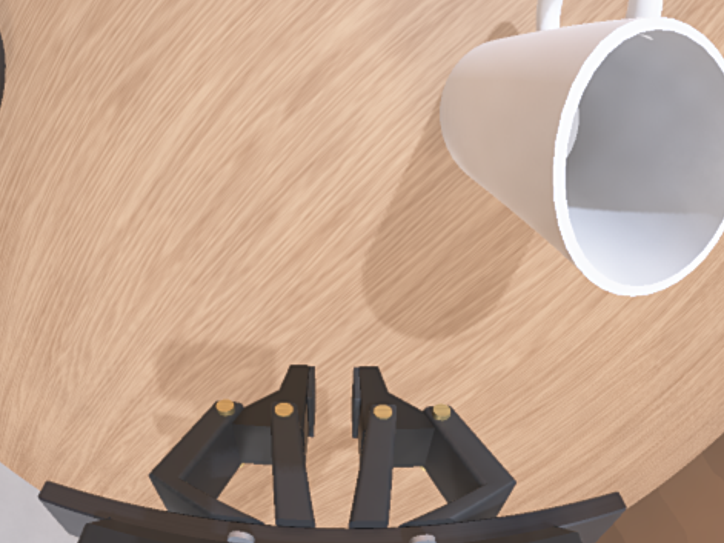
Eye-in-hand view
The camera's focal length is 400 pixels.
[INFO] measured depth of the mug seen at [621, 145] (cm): 13.5
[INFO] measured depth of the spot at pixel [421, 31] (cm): 14.9
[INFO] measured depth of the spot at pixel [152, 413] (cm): 24.2
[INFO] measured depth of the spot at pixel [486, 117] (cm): 11.2
